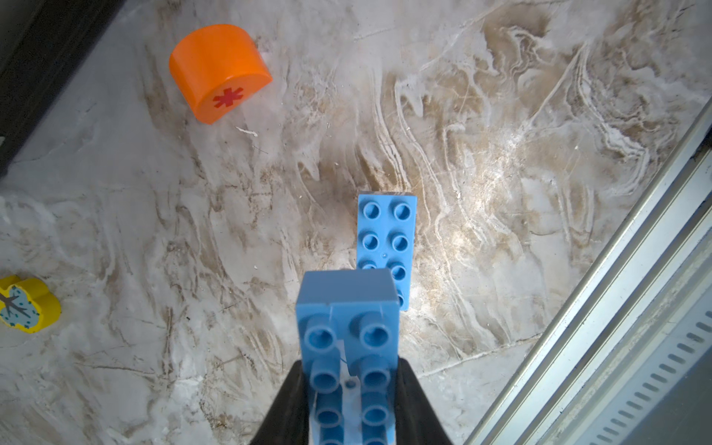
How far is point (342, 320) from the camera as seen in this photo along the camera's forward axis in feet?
0.253

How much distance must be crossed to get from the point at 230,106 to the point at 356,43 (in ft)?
0.349

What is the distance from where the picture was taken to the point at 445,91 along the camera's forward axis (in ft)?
0.619

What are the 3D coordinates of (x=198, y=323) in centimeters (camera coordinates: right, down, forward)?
(-15.3, 8.6, 24.9)

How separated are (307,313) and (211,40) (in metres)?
0.179

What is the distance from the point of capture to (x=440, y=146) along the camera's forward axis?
198mm

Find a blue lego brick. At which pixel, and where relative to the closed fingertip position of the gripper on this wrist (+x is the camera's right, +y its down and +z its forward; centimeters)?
(349,307), offset (-0.1, -2.8, -1.9)

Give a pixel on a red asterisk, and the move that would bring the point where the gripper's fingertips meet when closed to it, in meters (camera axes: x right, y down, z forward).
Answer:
(228,97), offset (-0.090, -0.141, 0.087)

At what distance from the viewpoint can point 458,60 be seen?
183 mm

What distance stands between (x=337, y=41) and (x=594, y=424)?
40.4cm

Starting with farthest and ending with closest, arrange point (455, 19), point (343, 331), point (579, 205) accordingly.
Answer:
point (579, 205) → point (455, 19) → point (343, 331)

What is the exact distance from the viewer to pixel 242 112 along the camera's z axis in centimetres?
20.2

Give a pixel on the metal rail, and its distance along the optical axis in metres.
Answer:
(616, 270), 0.212 metres

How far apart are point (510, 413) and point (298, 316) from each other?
28.8 cm

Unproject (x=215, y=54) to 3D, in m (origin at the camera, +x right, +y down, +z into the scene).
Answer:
(-0.088, -0.107, 0.161)

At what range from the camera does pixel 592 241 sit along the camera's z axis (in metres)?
0.208

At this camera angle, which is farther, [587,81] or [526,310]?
[526,310]

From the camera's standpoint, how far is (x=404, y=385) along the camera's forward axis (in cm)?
7.7

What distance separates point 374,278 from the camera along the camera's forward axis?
0.284 feet

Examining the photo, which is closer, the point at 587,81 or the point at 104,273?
the point at 587,81
